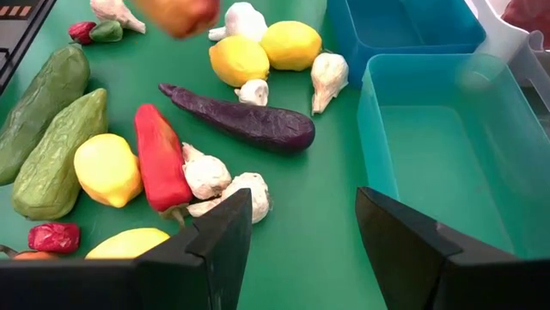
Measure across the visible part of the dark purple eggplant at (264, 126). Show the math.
Actual size: about 13.9 cm
Endpoints: (179, 108), (314, 137)
Size in the image = sqrt((314 - 179)^2 + (137 - 108)^2) = 138 px
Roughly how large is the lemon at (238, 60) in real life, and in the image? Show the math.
Actual size: about 5.8 cm
Endpoints: (213, 68), (265, 52)
Size in the image = sqrt((265 - 213)^2 + (68 - 52)^2) = 54 px
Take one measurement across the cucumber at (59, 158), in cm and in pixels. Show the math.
Actual size: about 11.9 cm
Endpoints: (32, 219), (88, 94)
Size in the image = sqrt((88 - 32)^2 + (219 - 94)^2) = 137 px
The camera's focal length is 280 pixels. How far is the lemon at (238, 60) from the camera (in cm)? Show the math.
Depth = focal length * actual size / size in the image = 280 * 5.8 / 54 = 30.1 cm
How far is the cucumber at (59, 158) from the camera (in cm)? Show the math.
Depth = focal length * actual size / size in the image = 280 * 11.9 / 137 = 24.3 cm
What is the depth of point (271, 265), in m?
0.228
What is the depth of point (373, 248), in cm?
9.0
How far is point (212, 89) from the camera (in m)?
0.319
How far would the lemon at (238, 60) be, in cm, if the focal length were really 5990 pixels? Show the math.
Depth = focal length * actual size / size in the image = 5990 * 5.8 / 54 = 643.4 cm
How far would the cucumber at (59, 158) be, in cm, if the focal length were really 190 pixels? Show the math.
Depth = focal length * actual size / size in the image = 190 * 11.9 / 137 = 16.5 cm
